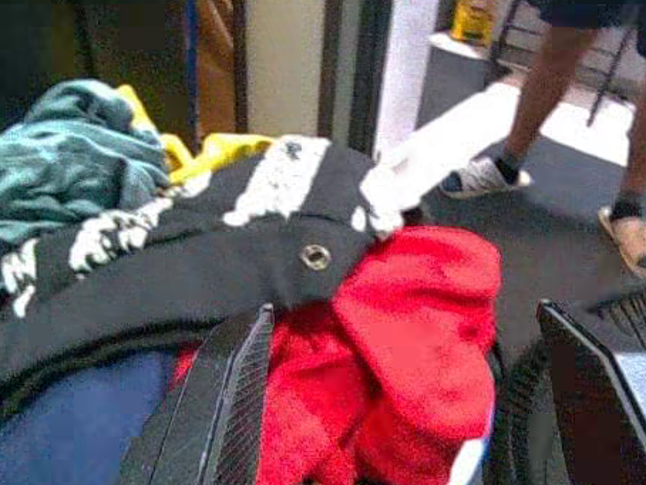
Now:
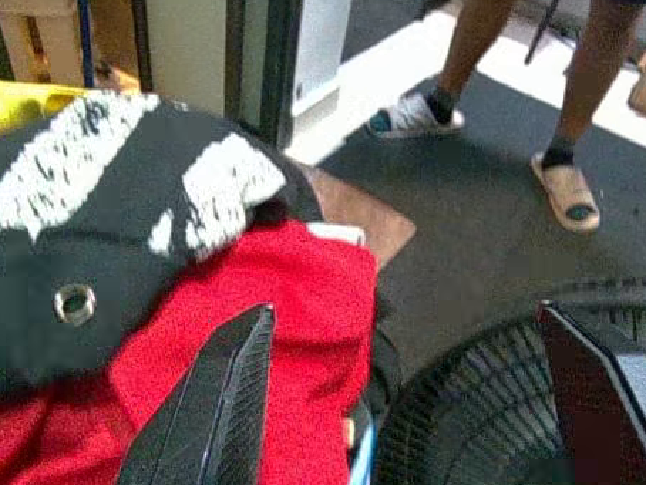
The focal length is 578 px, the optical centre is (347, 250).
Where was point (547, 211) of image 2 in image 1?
[617, 260]
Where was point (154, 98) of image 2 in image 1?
[326, 140]
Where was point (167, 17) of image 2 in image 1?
[266, 97]
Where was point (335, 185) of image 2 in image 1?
hidden
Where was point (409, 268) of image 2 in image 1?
hidden
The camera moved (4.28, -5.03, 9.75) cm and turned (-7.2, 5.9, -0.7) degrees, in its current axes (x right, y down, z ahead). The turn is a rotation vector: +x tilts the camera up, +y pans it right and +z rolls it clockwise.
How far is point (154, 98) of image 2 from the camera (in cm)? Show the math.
Match in image 1: (326, 140)
Lens distortion: small
Corrected for the turn = (326, 140) rotated by (7.2, -5.9, 0.7) degrees = (266, 60)
Disparity in x = 266 - 154 = 112 px
Pixels from centre = 266 - 347 = -81 px
Depth = (focal length * move right - pixels from centre * move ahead) / disparity = (578 * 4.28 - (-81) * 9.75) / 112 = (2473.84 - (-789.75)) / 112 = 3263.59 / 112 = 29.1 cm
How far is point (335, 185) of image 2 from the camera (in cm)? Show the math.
Match in image 1: hidden, so can't triangulate
Depth ≈ 116.0 cm
